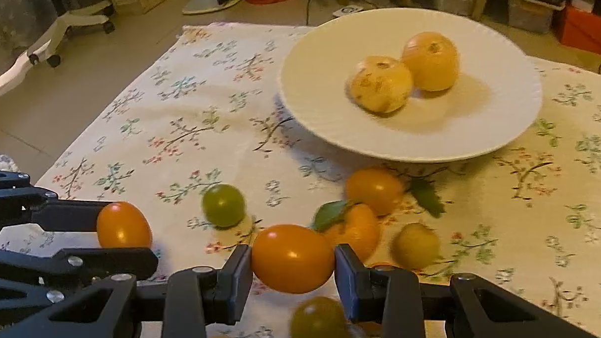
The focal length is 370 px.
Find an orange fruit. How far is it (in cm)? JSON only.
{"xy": [291, 257], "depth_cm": 13.4}
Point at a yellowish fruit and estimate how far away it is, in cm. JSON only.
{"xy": [429, 55], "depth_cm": 26.9}
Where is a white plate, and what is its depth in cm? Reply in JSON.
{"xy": [493, 102], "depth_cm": 25.2}
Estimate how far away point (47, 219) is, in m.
0.166
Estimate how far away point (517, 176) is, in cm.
22.4
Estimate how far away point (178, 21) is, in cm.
138.8
